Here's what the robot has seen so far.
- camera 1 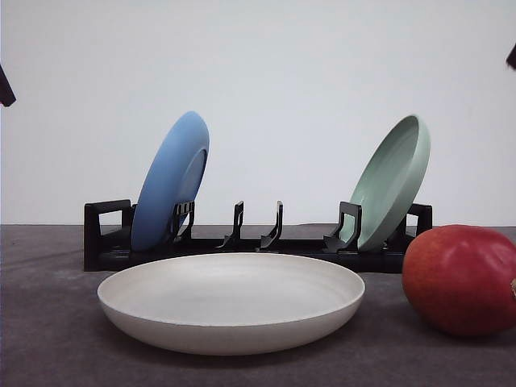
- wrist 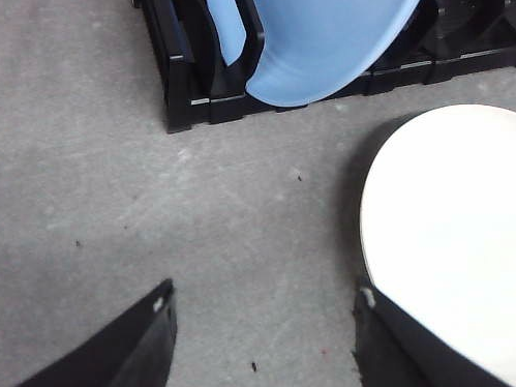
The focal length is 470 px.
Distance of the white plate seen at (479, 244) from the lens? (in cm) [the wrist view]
32.5 cm

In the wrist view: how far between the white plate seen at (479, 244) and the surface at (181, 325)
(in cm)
20.7 cm

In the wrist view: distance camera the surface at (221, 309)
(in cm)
28.5 cm

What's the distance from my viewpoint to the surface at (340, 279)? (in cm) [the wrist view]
30.5 cm

